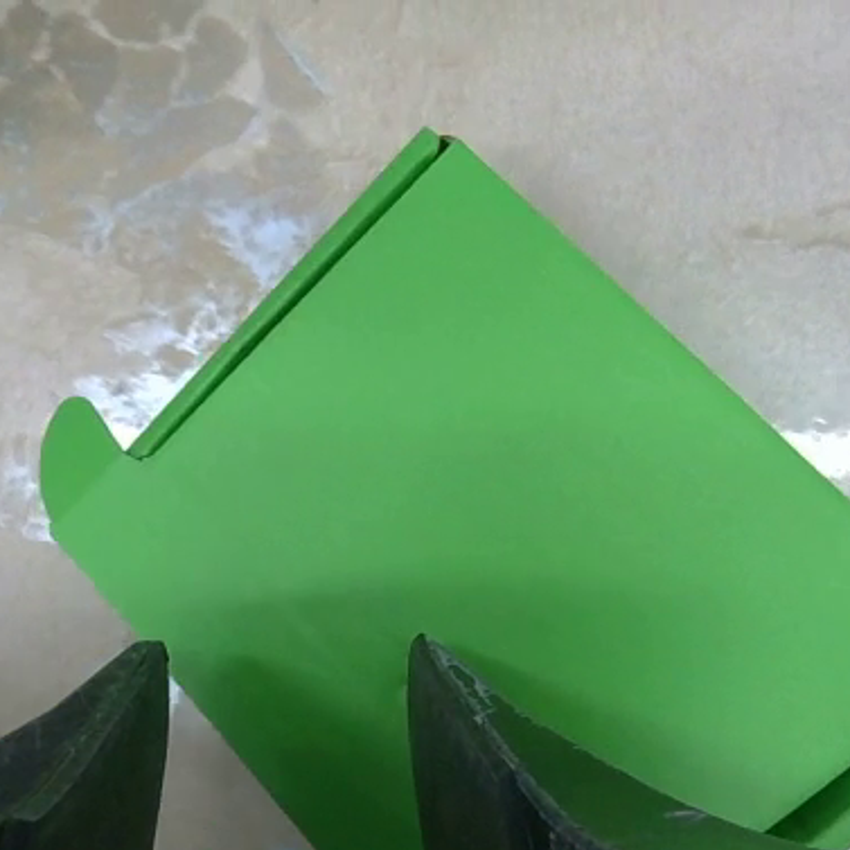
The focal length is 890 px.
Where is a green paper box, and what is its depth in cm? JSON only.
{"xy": [452, 445], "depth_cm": 15.2}
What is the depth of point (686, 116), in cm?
16.6
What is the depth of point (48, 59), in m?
0.206
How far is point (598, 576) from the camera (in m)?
0.144
